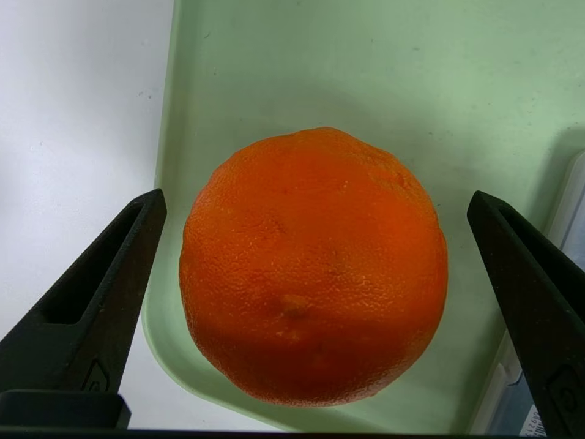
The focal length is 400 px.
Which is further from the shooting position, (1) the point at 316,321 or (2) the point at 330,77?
(2) the point at 330,77

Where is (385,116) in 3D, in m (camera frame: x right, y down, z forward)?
(0.032, -0.035, 0.137)

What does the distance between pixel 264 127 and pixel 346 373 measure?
0.095m

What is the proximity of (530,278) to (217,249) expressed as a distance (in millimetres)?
68

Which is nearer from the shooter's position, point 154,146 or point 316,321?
point 316,321

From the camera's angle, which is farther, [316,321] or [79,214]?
[79,214]

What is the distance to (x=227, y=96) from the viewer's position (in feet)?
0.492

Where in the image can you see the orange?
(312, 269)

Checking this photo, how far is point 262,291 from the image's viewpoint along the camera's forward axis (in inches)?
3.24

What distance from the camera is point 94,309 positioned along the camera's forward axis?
0.247ft

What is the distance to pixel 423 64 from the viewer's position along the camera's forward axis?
13.0 cm

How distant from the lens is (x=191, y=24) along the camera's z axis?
0.149 metres

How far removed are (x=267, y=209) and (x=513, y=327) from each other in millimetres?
64

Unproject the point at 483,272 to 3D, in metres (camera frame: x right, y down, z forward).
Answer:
(0.066, 0.018, 0.139)

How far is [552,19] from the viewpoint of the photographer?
119 mm

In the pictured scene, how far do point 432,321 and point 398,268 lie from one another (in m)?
0.017

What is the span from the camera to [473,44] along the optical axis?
0.125 m

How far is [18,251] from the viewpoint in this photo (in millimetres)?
199
